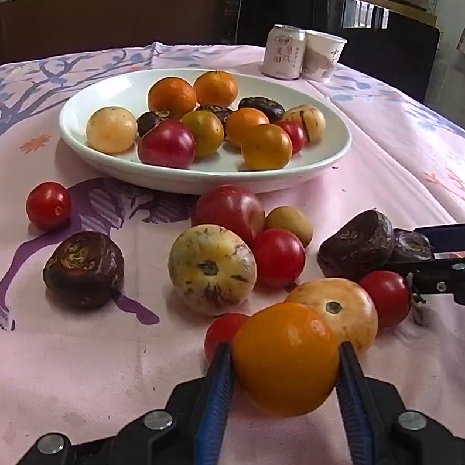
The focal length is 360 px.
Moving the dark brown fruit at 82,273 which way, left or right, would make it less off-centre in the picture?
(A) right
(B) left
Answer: (A) right
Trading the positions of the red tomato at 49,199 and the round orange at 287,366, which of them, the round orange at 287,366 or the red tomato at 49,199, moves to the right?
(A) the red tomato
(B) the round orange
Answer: (A) the red tomato
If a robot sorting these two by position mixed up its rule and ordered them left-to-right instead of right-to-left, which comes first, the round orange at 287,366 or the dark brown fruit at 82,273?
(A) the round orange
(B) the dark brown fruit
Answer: (B) the dark brown fruit
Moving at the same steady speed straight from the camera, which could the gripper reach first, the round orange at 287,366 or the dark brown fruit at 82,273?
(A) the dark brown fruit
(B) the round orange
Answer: (B) the round orange
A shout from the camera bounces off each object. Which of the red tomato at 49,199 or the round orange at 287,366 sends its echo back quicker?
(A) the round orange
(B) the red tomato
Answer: (A) the round orange
